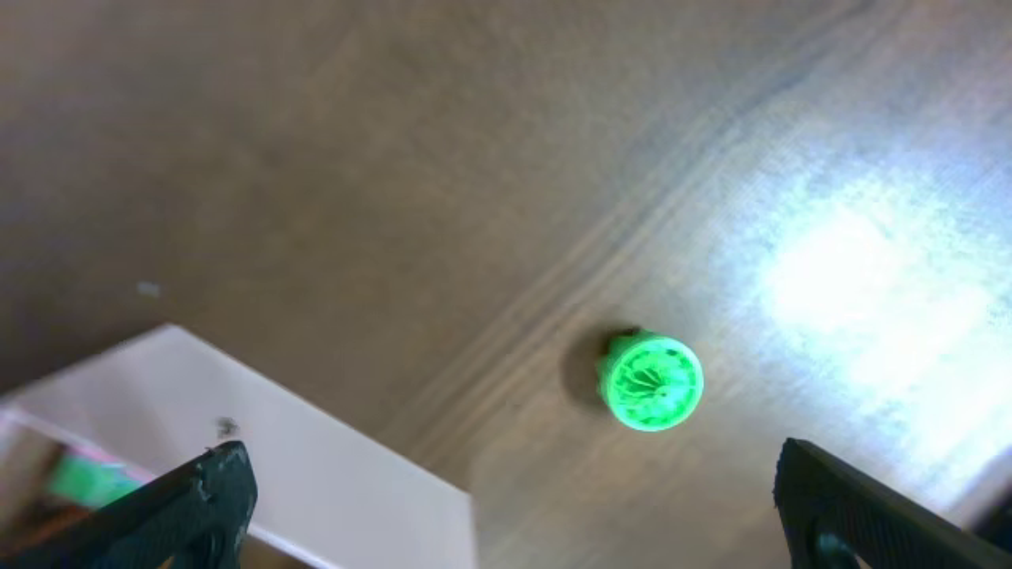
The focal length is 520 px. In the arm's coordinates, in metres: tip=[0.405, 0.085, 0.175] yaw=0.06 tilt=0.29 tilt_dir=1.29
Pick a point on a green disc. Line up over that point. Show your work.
Green disc: at (652, 370)
Spot straight below the gripper: (468, 295)
Error right in the image ≈ 0.094 m
Error up in the image ≈ -0.036 m
Image right, in the arm's axes = (cos(yaw), sin(yaw)) = (cos(0.06), sin(0.06)) = (0.998, 0.060)
Image up, in the arm's axes = (-sin(yaw), cos(yaw)) = (-0.060, 0.998)
Move = error right · image right + error up · image up = 0.094 · (0.998, 0.060) + (-0.036) · (-0.060, 0.998) = (0.096, -0.030) m
Goal = tip + move = (0.405, 0.085) + (0.096, -0.030) = (0.501, 0.055) m
Length of the move = √(0.096² + (-0.030)²) = 0.101 m
Lined up already (within 0.02 m)? 0.101 ≥ 0.02, so no
